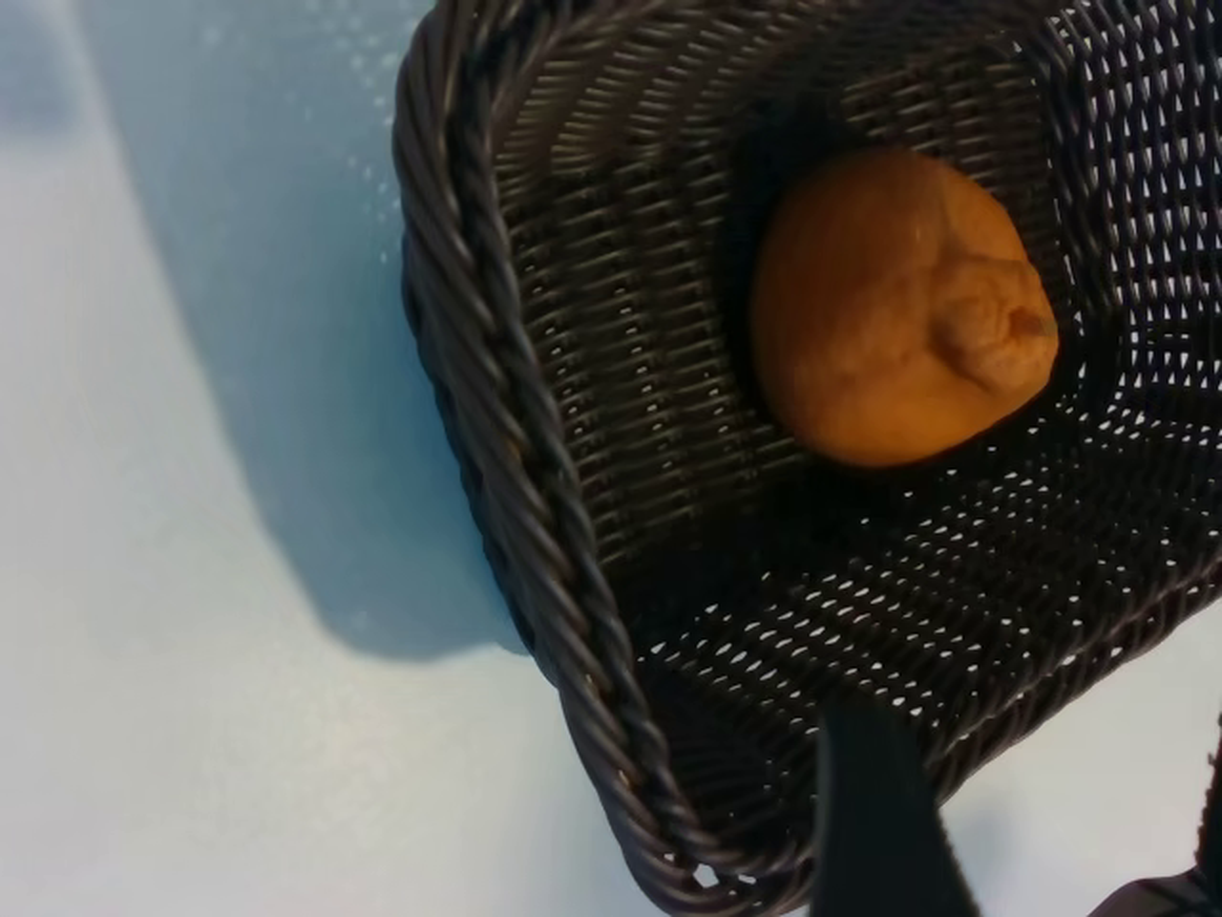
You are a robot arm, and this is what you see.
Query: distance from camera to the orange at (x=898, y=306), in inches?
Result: It's about 10.0 inches away.
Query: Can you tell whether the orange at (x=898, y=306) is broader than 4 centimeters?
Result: yes
